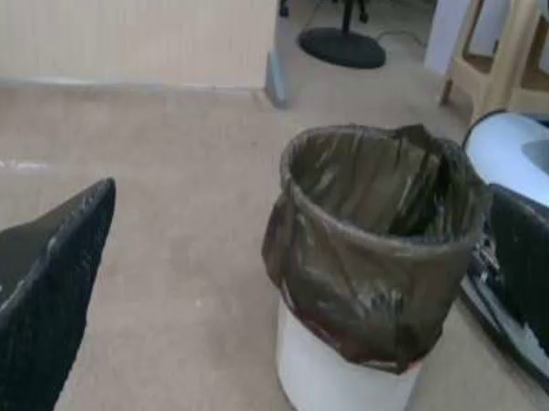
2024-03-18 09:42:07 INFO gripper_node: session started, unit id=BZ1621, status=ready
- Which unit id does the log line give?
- BZ1621
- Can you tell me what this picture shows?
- A white bin lined with a dark plastic bag stands on a beige floor between two dark gripper fingers, with a tan stool and a round black base in the background.
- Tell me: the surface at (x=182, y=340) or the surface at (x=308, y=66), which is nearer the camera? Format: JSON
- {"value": "surface at (x=182, y=340)"}
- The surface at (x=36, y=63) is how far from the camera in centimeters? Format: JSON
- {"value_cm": 127.2}
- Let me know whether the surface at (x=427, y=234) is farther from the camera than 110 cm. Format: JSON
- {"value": false}
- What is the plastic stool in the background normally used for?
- It is normally used for sitting on.
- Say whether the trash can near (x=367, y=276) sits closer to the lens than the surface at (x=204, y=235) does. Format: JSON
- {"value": true}
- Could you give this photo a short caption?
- Lined trash can on a beige floor
